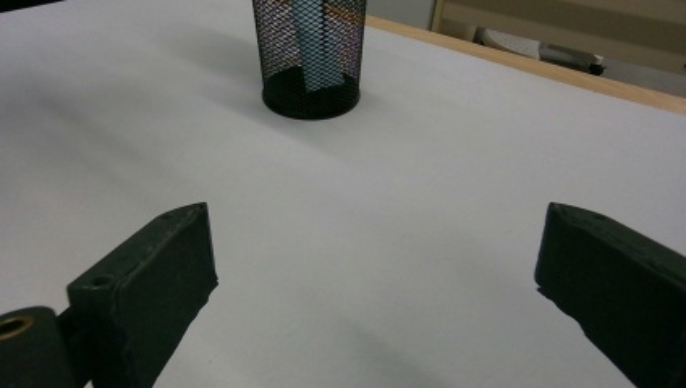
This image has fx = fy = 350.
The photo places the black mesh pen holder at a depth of 23.9 centimeters.
